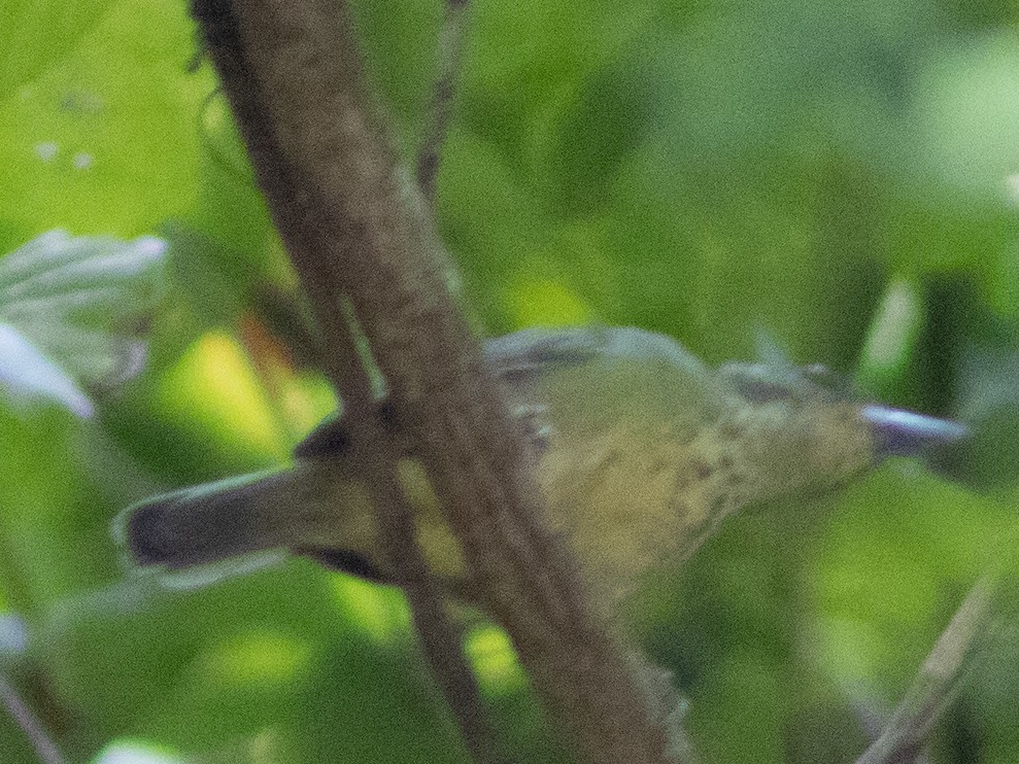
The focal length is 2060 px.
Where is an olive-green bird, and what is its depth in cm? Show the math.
Pixel: (583, 451)
Endpoints: (120, 531), (960, 426)
Size in the image = sqrt((960 - 120)^2 + (531 - 426)^2) = 847 px
Real size: about 13.0 cm
Distance = focal length * real size / size in the image = 2060 * 13.0 / 847 = 31.6 cm
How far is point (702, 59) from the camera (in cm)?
28.4
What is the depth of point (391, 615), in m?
0.318
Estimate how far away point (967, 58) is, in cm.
28.8
